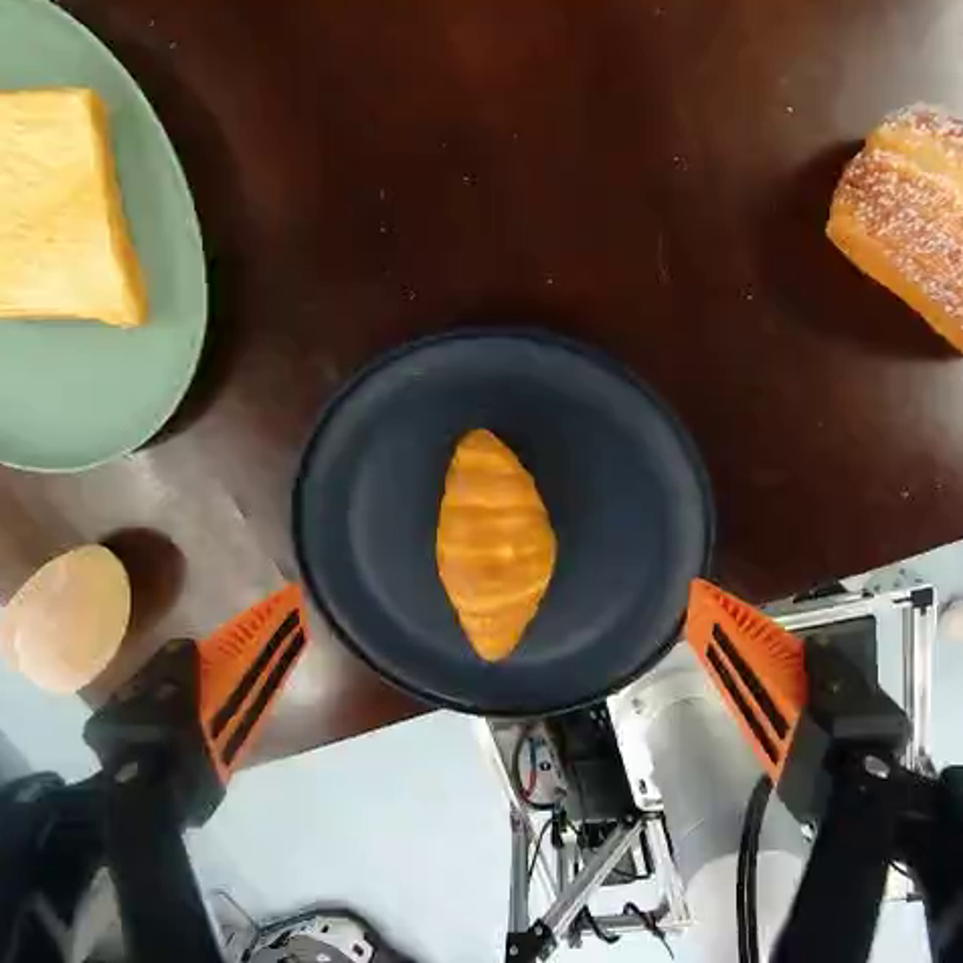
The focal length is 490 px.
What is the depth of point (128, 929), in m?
0.08
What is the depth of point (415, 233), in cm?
26.1
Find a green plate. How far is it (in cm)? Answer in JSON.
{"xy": [29, 395], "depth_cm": 30.3}
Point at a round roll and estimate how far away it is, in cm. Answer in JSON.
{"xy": [947, 215], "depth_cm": 18.6}
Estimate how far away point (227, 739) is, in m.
0.13
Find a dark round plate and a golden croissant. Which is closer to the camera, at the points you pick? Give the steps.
Dark round plate: at (614, 466), depth ~ 27.7 cm
Golden croissant: at (498, 547), depth ~ 24.9 cm
Compare the depths: 24.9 < 27.7
Answer: golden croissant
